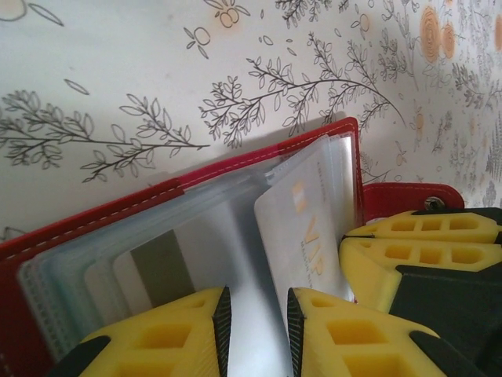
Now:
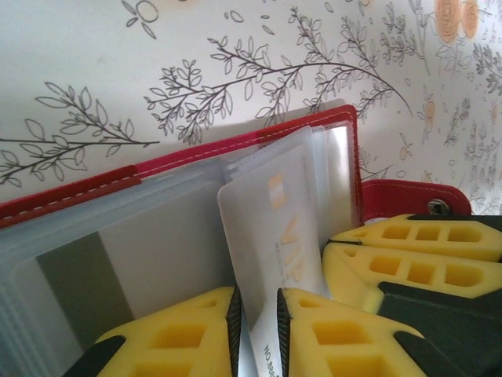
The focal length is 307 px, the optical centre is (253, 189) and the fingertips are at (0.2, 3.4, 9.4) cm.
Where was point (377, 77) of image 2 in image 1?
[376, 92]
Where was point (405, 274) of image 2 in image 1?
[418, 258]
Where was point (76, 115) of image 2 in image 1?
[148, 121]
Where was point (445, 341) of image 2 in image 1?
[456, 309]
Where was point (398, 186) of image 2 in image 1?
[397, 188]
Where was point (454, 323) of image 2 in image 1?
[463, 293]
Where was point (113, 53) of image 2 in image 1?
[176, 71]
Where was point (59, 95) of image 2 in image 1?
[136, 104]
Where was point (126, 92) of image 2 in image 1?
[185, 102]
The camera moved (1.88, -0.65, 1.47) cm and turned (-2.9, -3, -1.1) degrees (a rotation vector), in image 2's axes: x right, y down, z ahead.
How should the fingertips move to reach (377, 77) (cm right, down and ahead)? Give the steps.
In image 1: (376, 92)
Lens distortion: small
Without the rotation = (376, 92) rotated by (2.9, 3, 1.1) degrees = (400, 75)
Shift in x = 400 - 377 = 23 px
Pixels from centre = 400 - 253 = 147 px
Depth = (focal length * move right - pixels from centre * move ahead) / shift = (307 * 1.88 - 147 * 1.47) / 23 = (577.16 - 216.09) / 23 = 361.07 / 23 = 15.7 cm
Right of the camera = (x - centre x) * depth / focal length = (377 - 253) * 15.7 / 307 = 6.3 cm
Down from the camera = (y - centre y) * depth / focal length = (77 - 189) * 15.7 / 307 = -5.7 cm
Offset = (right, down, depth) - fingertips = (6.3, -5.7, 15.7) - (0.2, 3.4, 9.4) = (6.1, -9.1, 6.3) cm
Would closing now pinch that exact spot? no
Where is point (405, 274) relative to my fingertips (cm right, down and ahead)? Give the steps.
In image 1: (418, 258)
Lens distortion: small
Without the rotation = (418, 258) rotated by (2.9, 3, 1.1) degrees = (436, 247)
Shift in x = 436 - 405 = 31 px
Pixels from centre = 436 - 253 = 183 px
Depth = (focal length * move right - pixels from centre * move ahead) / shift = (307 * 1.88 - 183 * 1.47) / 31 = (577.16 - 269.01) / 31 = 308.15 / 31 = 9.9 cm
Right of the camera = (x - centre x) * depth / focal length = (405 - 253) * 9.9 / 307 = 4.9 cm
Down from the camera = (y - centre y) * depth / focal length = (274 - 189) * 9.9 / 307 = 2.7 cm
Offset = (right, down, depth) - fingertips = (4.9, 2.7, 9.9) - (0.2, 3.4, 9.4) = (4.7, -0.7, 0.5) cm
Would closing now pinch that exact spot? maybe
